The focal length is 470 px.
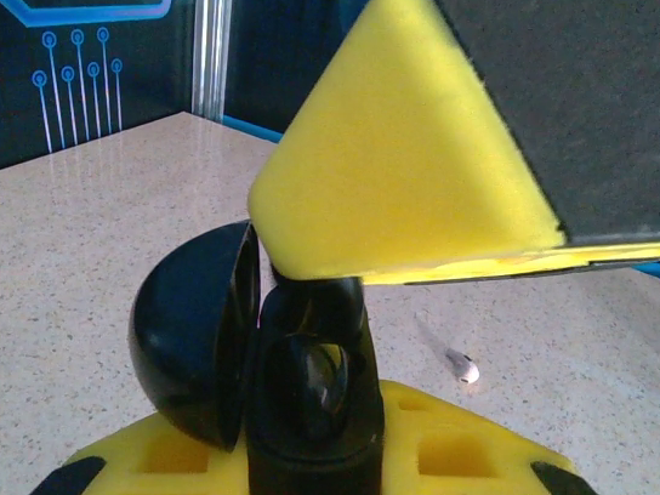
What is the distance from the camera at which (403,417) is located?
0.236ft

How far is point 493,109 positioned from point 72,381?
12.59 inches

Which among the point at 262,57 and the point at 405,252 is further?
the point at 262,57

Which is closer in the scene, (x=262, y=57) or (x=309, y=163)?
(x=309, y=163)

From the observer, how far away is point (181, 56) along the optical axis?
2.252ft

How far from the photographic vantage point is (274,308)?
0.084m

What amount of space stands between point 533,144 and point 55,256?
16.74 inches

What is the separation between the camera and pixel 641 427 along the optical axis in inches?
13.90

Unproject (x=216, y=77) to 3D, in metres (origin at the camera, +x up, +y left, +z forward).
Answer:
(0.268, 0.179, 0.728)

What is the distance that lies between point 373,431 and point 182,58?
735 millimetres

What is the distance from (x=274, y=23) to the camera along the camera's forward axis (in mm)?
671

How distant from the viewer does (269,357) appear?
7.0 cm

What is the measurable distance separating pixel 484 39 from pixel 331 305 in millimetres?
50

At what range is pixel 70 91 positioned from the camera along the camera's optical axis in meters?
0.538

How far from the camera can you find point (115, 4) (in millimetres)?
550

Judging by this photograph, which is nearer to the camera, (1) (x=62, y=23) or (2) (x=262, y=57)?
(1) (x=62, y=23)

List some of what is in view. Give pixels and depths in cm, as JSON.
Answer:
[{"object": "black charging case", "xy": [312, 426], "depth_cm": 6.1}]

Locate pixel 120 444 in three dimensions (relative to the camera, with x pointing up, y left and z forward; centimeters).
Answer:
(-2.8, 2.9, 6.5)
